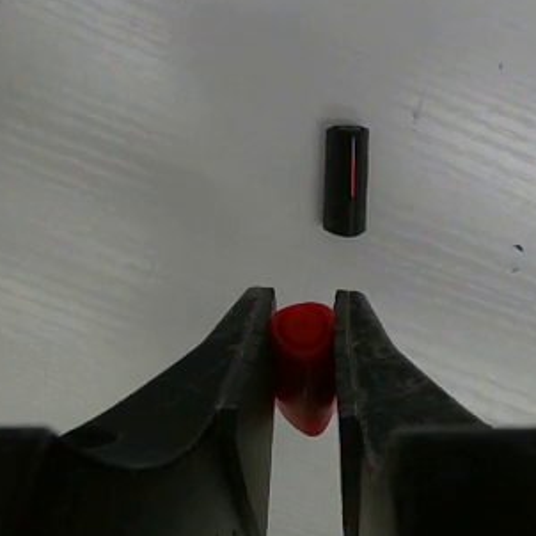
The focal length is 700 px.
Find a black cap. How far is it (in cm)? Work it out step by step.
Pixel: (346, 141)
Endpoints: (344, 235), (347, 125)
Size in the image = √((347 - 344)² + (235 - 125)²) = 110 px
Real size ≈ 3.1 cm
Distance = focal length × real size / size in the image = 700 × 3.1 / 110 = 19.7 cm
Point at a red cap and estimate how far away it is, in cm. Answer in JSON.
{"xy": [302, 362], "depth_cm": 12.1}
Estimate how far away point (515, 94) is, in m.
0.202
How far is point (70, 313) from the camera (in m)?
0.201
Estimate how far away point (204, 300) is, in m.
0.205
